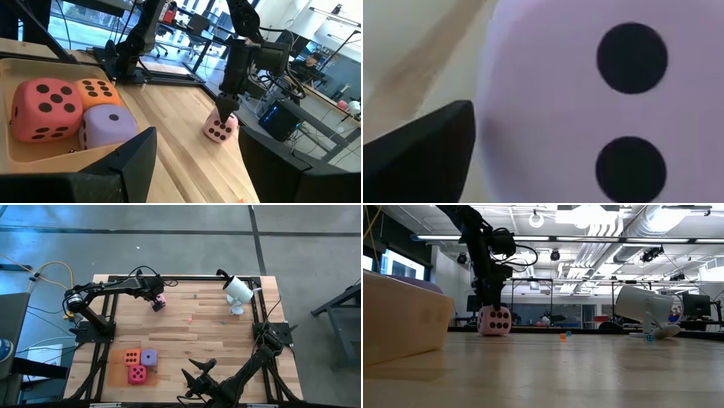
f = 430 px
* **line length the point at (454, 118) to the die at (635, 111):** 1.6 inches
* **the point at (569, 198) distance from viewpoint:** 4.1 inches
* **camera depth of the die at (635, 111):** 3.8 inches
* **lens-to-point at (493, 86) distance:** 4.1 inches
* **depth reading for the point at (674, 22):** 3.6 inches
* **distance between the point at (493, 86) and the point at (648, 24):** 1.5 inches
